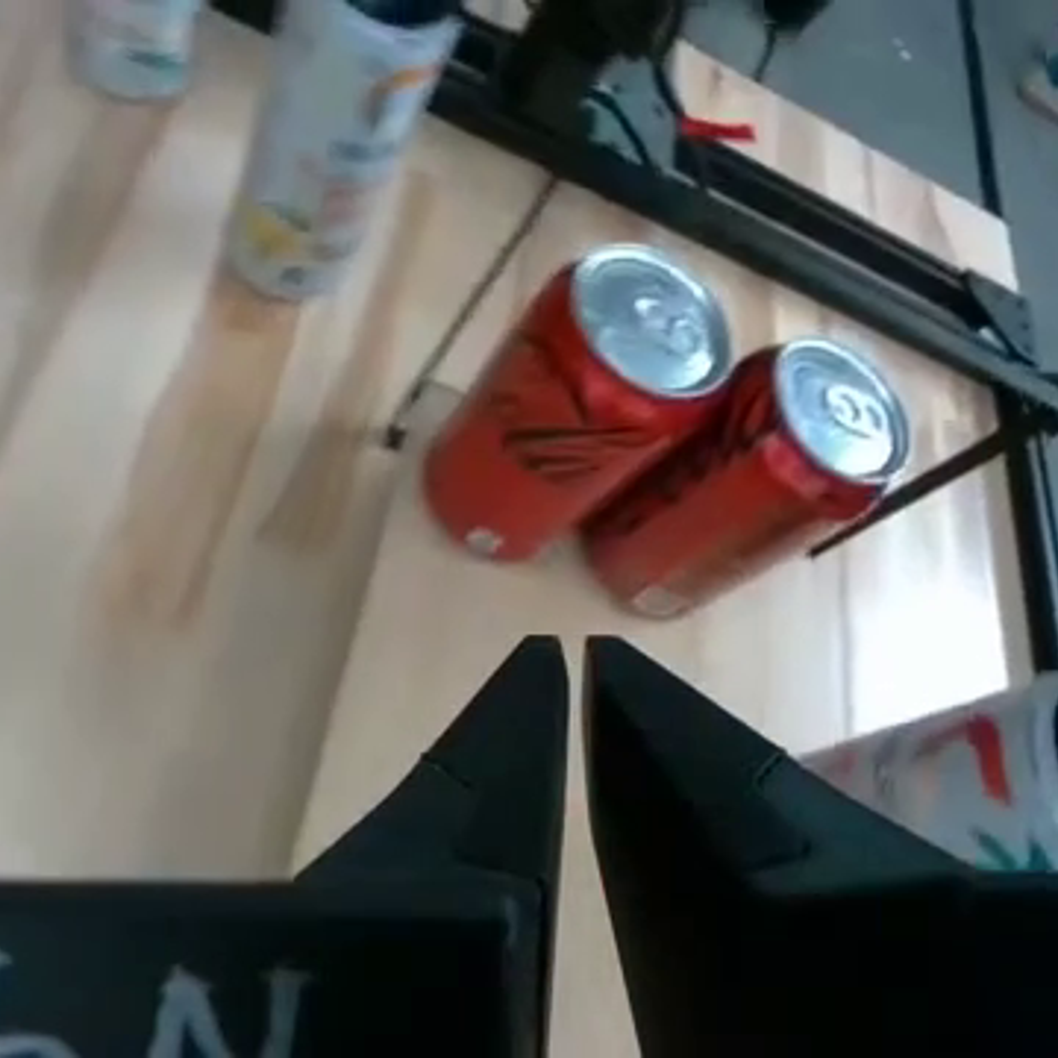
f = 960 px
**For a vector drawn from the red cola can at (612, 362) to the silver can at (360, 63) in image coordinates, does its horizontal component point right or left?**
Left.

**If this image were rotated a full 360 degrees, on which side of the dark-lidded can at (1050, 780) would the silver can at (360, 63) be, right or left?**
Left.

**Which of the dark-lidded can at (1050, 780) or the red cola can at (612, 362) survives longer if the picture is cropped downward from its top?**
The dark-lidded can.

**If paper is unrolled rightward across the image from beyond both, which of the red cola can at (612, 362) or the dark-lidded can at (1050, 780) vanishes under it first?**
The red cola can.

